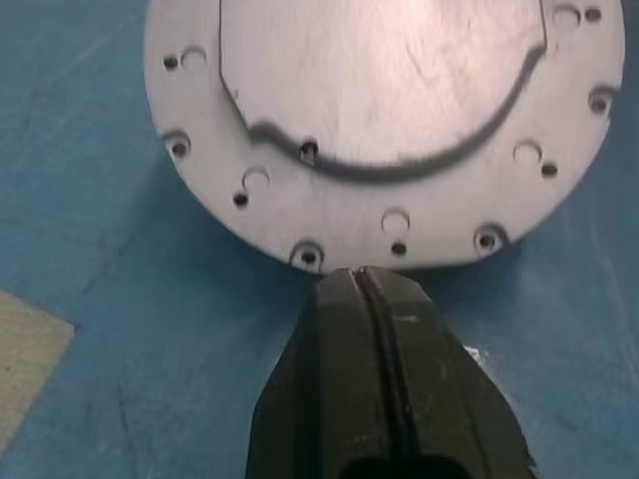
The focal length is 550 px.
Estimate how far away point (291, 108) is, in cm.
10.9
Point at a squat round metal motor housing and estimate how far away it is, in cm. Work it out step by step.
Position in the image: (383, 76)
Endpoints: (147, 85), (618, 85)
Size in the image = 618 - 147 = 471 px
True size: about 9.4 cm
Distance = focal length * true size / size in the image = 550 * 9.4 / 471 = 11.0 cm
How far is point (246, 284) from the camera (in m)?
0.125
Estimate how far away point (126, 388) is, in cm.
11.2
